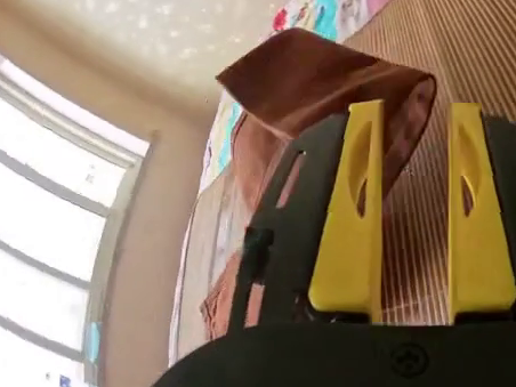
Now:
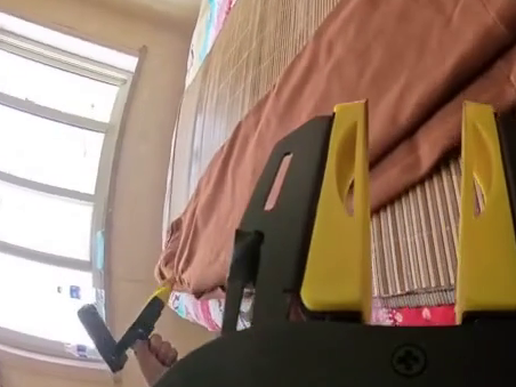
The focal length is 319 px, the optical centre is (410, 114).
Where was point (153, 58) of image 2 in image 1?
[165, 146]
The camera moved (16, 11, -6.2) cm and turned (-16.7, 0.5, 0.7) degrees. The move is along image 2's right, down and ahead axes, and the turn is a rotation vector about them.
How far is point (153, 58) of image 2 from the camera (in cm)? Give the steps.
Same point in image 1: (165, 146)
Lens distortion: too large to triangulate
Depth by eye ≈ 177.2 cm
